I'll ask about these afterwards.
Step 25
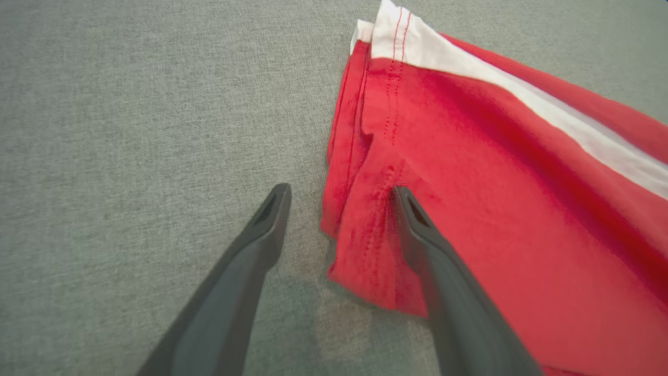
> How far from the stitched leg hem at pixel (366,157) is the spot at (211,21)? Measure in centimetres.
Around 12 centimeters
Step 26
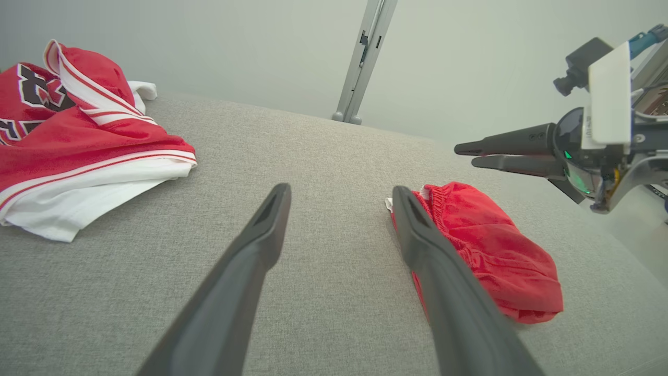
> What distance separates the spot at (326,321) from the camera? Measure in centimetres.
Around 21 centimeters
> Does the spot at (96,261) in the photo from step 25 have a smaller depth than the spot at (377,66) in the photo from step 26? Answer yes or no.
Yes
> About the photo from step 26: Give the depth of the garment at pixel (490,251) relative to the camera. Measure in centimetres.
Around 26 centimeters
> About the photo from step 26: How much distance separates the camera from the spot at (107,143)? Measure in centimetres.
Around 22 centimeters
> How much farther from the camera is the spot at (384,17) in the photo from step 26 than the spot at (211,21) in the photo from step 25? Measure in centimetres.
58 centimeters
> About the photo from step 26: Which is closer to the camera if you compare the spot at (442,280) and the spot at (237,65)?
The spot at (442,280)
